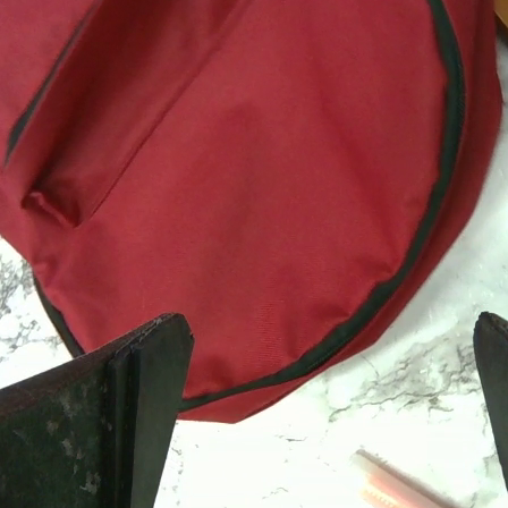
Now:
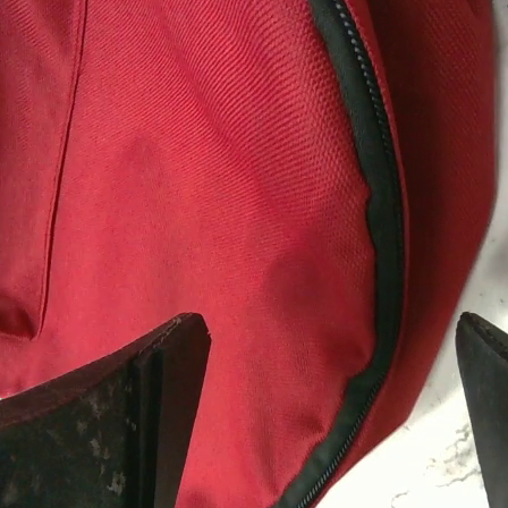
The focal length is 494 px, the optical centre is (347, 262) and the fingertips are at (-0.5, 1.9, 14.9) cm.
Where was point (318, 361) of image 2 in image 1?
[355, 271]
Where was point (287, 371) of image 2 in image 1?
[321, 273]
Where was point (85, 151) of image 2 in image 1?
[196, 102]
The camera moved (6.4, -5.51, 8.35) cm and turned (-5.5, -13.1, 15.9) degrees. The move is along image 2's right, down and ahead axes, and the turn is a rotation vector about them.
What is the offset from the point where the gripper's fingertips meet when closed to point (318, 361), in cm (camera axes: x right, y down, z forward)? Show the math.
Match in image 1: (355, 271)
Lens distortion: small
With the camera's turn undone = (355, 271) rotated by (5.5, 13.1, -15.9) degrees = (465, 205)
Shift in y = 205 - 361 = -156 px
Pixels from centre = 205 - 262 = -57 px
Depth = (focal length * move down - pixels from centre * move ahead) / shift = (494 * (-5.51) - (-57) * 8.35) / (-156) = (-2721.94 - (-475.95)) / (-156) = -2245.99 / (-156) = 14.4 cm
Right of the camera = (x - centre x) * depth / focal length = (318 - 347) * 14.4 / 494 = -0.8 cm
Down from the camera = (y - centre y) * depth / focal length = (361 - 262) * 14.4 / 494 = 2.9 cm
From the fingertips = (right, down, depth) - fingertips = (-0.8, 2.9, 14.4) - (-0.5, 1.9, 14.9) = (-0.3, 1.0, -0.5) cm
Between the fingers? yes
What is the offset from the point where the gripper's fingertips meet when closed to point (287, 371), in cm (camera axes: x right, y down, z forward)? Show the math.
Match in image 1: (321, 273)
Lens distortion: small
With the camera's turn undone = (321, 273) rotated by (5.5, 13.1, -15.9) degrees = (431, 217)
Shift in y = 217 - 371 = -154 px
Pixels from centre = 217 - 262 = -45 px
Depth = (focal length * move down - pixels from centre * move ahead) / shift = (494 * (-5.51) - (-45) * 8.35) / (-154) = (-2721.94 - (-375.75)) / (-154) = -2346.19 / (-154) = 15.2 cm
Right of the camera = (x - centre x) * depth / focal length = (287 - 347) * 15.2 / 494 = -1.8 cm
Down from the camera = (y - centre y) * depth / focal length = (371 - 262) * 15.2 / 494 = 3.4 cm
From the fingertips = (right, down, depth) - fingertips = (-1.8, 3.4, 15.2) - (-0.5, 1.9, 14.9) = (-1.3, 1.5, 0.3) cm
Between the fingers? maybe
